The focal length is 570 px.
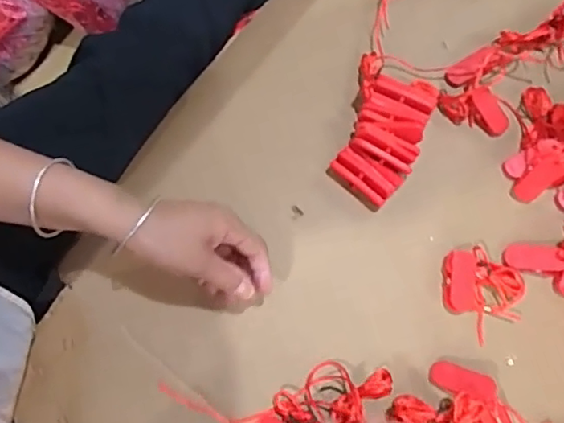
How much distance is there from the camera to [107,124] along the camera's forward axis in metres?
0.61

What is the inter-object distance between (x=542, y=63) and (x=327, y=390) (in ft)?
1.23

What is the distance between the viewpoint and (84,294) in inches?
19.90

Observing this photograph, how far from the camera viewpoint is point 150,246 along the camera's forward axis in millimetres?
410

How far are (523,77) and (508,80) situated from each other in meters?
0.01

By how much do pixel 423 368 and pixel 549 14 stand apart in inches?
14.34

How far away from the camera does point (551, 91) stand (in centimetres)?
58.0

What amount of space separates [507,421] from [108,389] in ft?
1.07

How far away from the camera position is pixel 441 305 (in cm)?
50.9

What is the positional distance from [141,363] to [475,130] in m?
0.37

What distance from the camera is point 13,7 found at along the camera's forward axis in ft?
2.16

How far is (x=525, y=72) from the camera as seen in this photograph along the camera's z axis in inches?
22.80

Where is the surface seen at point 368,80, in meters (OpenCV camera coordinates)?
(0.081, -0.124, 0.545)

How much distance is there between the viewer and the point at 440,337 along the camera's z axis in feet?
1.65

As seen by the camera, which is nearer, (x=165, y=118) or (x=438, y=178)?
(x=438, y=178)

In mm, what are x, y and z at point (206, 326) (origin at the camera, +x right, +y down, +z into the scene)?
(-66, 101, 501)

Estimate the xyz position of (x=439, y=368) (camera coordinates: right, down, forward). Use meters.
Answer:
(0.129, 0.129, 0.493)

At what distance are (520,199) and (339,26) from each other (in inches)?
9.35

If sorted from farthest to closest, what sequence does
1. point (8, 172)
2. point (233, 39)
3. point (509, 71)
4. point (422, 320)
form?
1. point (233, 39)
2. point (509, 71)
3. point (422, 320)
4. point (8, 172)

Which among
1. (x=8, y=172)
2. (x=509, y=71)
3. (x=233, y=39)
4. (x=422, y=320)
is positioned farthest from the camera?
(x=233, y=39)

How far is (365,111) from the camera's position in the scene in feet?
1.76

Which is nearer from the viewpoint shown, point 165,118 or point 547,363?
point 547,363

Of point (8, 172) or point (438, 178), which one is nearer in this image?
point (8, 172)
